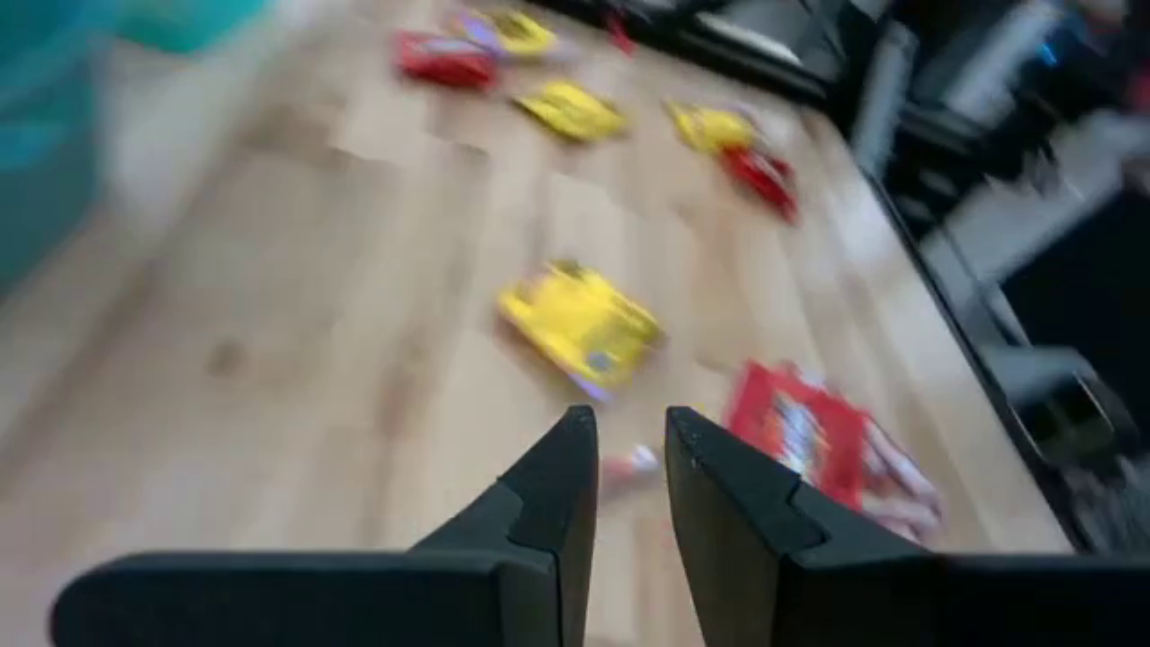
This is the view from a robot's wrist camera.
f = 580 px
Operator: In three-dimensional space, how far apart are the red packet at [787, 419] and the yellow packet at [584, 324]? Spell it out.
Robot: Twelve centimetres
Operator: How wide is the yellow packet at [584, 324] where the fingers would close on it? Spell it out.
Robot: Seven centimetres
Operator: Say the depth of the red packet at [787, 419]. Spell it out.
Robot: Thirty centimetres
